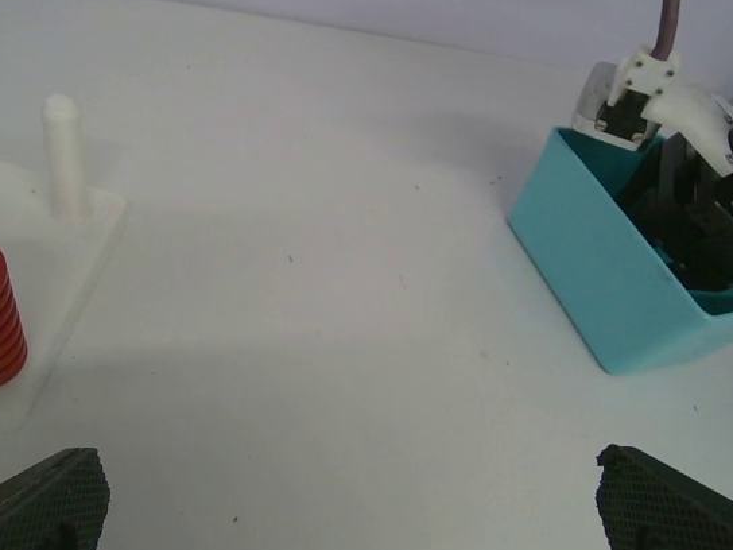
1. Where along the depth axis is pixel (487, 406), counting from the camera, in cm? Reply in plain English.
Pixel (487, 406) has a depth from the camera of 26.3 centimetres.
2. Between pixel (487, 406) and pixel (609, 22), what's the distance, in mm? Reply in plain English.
Between pixel (487, 406) and pixel (609, 22), the distance is 482 millimetres.
